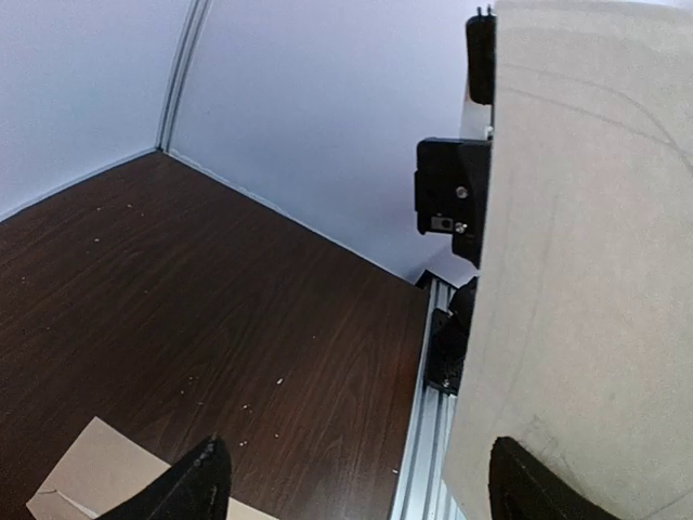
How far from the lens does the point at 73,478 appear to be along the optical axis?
0.234 metres

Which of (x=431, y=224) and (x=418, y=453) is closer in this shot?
(x=431, y=224)

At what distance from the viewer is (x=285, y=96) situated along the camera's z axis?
677 millimetres

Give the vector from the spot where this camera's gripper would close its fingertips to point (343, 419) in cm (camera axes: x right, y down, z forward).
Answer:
(-1.7, 13.5, 34.3)

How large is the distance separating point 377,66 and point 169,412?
64.4 cm

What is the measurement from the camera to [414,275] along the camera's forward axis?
0.809 metres

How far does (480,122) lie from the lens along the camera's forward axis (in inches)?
7.69

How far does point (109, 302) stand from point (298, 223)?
1.362ft

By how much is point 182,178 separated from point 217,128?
0.146 m

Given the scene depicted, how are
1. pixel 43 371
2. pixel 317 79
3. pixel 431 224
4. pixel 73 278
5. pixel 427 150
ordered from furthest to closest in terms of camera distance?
pixel 317 79, pixel 73 278, pixel 43 371, pixel 431 224, pixel 427 150

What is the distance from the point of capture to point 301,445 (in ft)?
1.261

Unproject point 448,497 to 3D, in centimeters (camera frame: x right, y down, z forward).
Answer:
(11.7, 28.9, 39.4)

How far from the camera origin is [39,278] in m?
0.366

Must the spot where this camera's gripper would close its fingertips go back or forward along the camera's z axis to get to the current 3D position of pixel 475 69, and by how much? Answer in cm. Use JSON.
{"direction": "forward", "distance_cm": 7.0}

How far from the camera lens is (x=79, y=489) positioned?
9.07 inches

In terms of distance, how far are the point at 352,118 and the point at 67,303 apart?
58.1 cm

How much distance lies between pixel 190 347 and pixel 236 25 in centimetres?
64.2

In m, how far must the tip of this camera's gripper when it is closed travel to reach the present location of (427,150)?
0.171

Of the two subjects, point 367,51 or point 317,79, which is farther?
point 317,79

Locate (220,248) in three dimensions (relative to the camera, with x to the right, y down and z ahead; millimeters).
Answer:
(-228, -37, 582)

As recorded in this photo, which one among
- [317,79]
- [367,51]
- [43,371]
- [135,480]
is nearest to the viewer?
[135,480]

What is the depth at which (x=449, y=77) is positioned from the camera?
58.7 centimetres

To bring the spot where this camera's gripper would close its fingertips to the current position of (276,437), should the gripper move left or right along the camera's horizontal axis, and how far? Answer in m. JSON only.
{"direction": "left", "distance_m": 0.092}

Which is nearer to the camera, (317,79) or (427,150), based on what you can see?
(427,150)

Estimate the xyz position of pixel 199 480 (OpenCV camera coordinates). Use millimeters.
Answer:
(-38, 51, 74)

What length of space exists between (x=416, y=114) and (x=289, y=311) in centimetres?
42.4

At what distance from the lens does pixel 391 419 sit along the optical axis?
1.525ft
